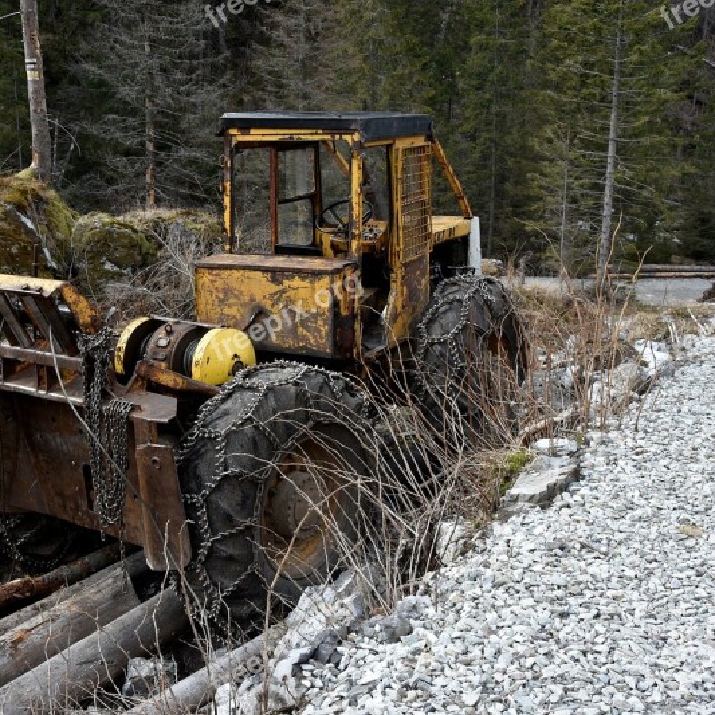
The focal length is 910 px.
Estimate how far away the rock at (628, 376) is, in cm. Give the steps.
Endpoints: (610, 378), (651, 378)
Actual span ≈ 35.6 cm
Span in the image = 651 − 610 = 41 px
Distance from the camera = focal length × actual span ÷ span in the image = 910 × 35.6 ÷ 41 = 790.1 cm
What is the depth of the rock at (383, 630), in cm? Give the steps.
Endpoints: (361, 632), (412, 625)
Actual span ≈ 22.7 cm
Span in the image = √((412 − 361)² + (632 − 625)²) = 51 px
Distance from the camera = focal length × actual span ÷ span in the image = 910 × 22.7 ÷ 51 = 405.0 cm
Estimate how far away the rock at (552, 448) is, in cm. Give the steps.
Endpoints: (530, 448), (578, 446)
Actual span ≈ 31.2 cm
Span in the image = √((578 − 530)² + (448 − 446)²) = 48 px
Distance from the camera = focal length × actual span ÷ span in the image = 910 × 31.2 ÷ 48 = 591.5 cm
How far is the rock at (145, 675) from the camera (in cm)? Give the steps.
Endpoints: (124, 678), (177, 678)
Actual span ≈ 27.9 cm
Span in the image = 177 − 124 = 53 px
Distance from the camera = focal length × actual span ÷ span in the image = 910 × 27.9 ÷ 53 = 479.0 cm
